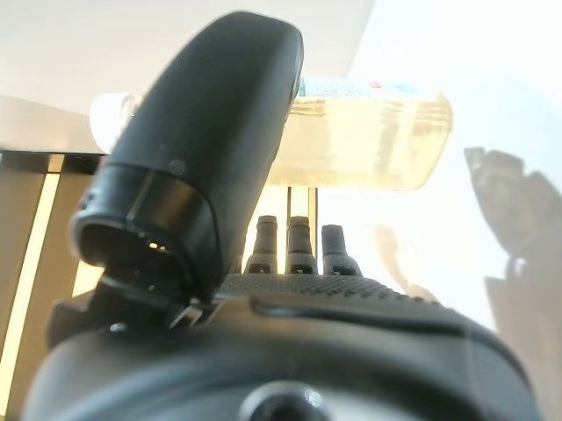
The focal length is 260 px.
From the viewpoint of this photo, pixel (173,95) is 6.3 centimeters away.
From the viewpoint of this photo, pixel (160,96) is 6.3 centimeters away.
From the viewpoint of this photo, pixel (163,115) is 6.0 centimeters away.
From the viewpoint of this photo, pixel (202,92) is 6.3 centimeters away.
